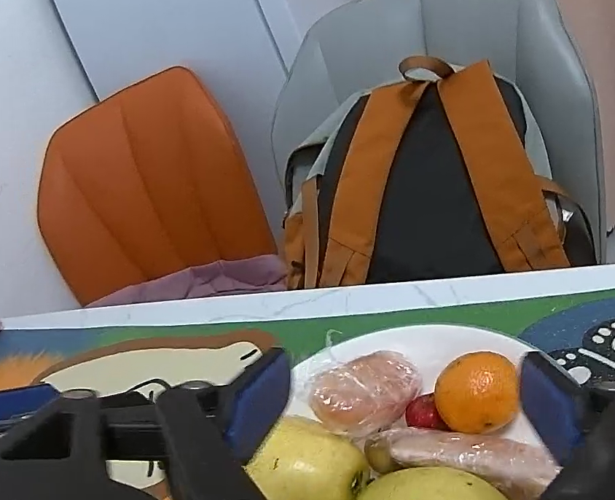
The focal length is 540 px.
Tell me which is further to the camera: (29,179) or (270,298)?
(29,179)

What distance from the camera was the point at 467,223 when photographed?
56.3cm

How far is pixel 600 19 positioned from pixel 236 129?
0.898 meters

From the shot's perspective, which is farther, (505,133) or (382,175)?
(382,175)

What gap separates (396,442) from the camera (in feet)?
0.782

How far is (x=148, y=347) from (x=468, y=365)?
13.11 inches

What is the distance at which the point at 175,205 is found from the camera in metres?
1.079

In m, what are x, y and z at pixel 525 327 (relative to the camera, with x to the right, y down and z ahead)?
(0.135, 0.050, 0.320)

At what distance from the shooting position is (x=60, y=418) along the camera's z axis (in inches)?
3.45

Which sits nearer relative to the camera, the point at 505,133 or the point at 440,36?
the point at 505,133

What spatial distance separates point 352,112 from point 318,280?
23.0 centimetres

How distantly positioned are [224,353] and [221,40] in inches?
29.23

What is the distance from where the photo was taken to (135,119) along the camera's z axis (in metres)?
1.053

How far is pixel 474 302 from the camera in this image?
36.1cm

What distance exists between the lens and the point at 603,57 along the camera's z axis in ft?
3.729

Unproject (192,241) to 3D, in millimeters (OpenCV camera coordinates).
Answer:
(-240, -16, 1108)

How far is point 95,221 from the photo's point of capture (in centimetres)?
107.8

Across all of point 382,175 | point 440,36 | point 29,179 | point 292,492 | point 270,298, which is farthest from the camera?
point 29,179

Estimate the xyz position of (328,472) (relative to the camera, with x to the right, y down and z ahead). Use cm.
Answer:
(0.7, 10.1, 23.2)

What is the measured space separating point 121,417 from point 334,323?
0.322 meters

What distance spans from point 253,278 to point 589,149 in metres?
0.675

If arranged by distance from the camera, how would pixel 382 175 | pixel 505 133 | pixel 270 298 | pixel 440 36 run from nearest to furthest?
pixel 270 298 → pixel 505 133 → pixel 382 175 → pixel 440 36

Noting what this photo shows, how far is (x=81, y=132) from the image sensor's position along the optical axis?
1.069 metres
